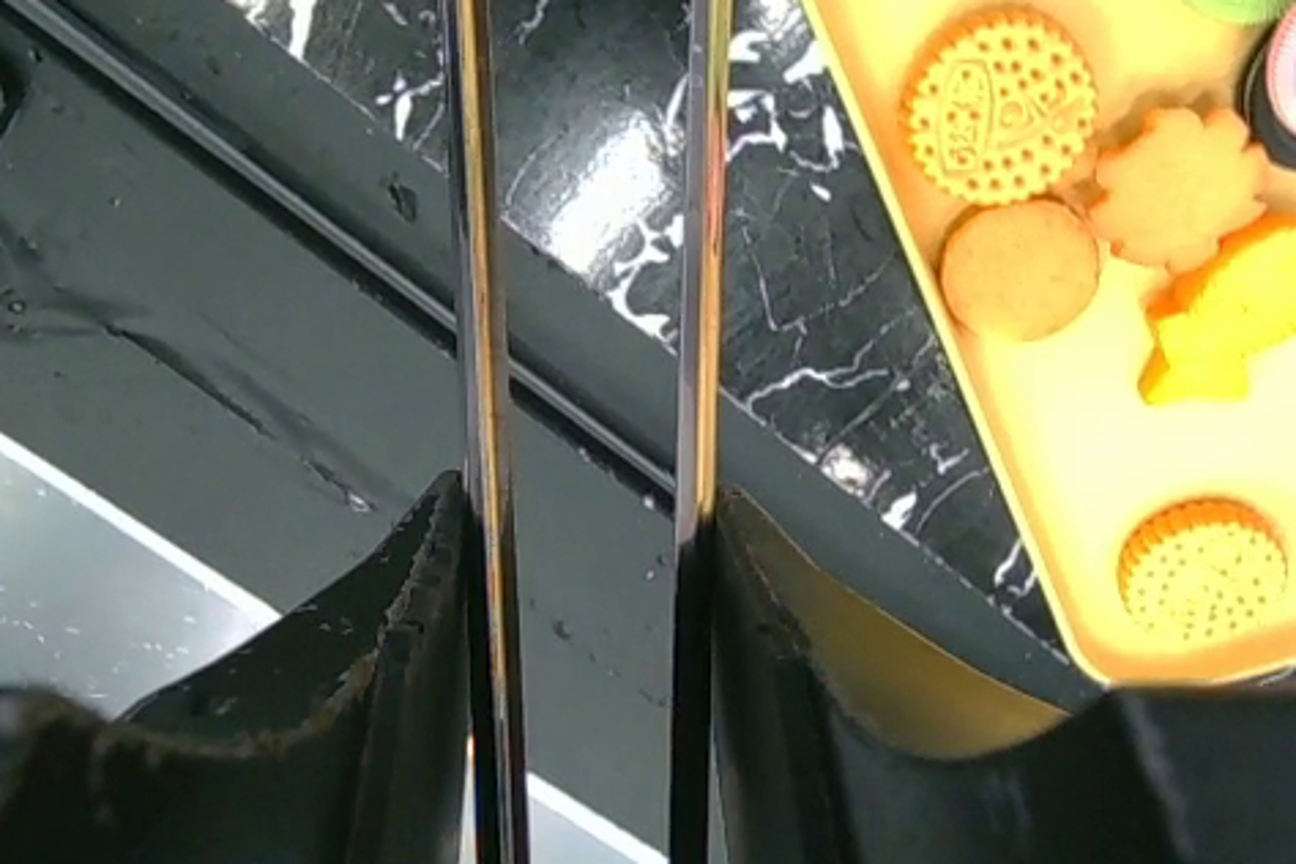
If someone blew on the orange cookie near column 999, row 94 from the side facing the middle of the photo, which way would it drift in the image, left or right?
Right

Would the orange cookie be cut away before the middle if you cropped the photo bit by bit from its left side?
No

